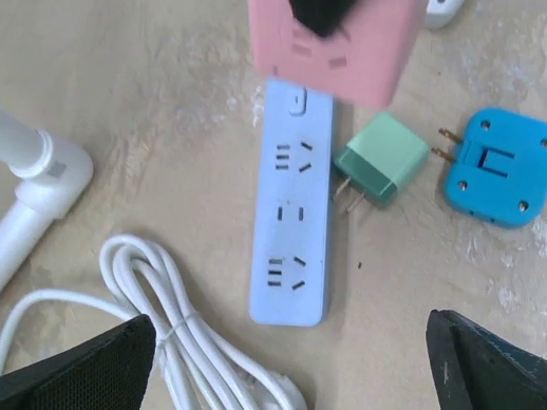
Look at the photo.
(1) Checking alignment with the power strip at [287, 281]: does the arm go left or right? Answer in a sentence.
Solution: The power strip at [287, 281] is positioned to the gripper's left.
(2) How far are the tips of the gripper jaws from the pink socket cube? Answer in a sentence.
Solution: The gap from the gripper tips to the pink socket cube is around 9.1 cm.
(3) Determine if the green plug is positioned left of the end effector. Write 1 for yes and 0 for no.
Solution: 0
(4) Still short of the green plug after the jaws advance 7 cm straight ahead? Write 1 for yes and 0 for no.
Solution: 1
